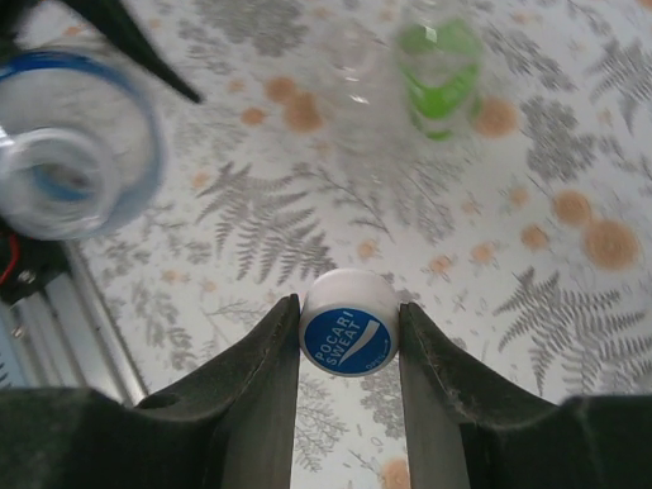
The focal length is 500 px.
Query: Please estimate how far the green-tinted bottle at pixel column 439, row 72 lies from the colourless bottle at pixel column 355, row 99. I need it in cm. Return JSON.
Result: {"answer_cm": 6.2}
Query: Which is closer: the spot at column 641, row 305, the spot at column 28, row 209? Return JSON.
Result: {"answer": "spot at column 28, row 209"}
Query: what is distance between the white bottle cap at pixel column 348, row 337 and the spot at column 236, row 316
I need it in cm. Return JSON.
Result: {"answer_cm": 30.4}
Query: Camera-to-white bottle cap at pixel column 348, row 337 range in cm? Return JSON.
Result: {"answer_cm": 13.9}
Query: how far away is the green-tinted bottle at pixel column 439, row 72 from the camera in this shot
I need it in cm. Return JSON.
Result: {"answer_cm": 34.3}
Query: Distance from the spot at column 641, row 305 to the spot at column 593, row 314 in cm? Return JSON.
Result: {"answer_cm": 3.5}
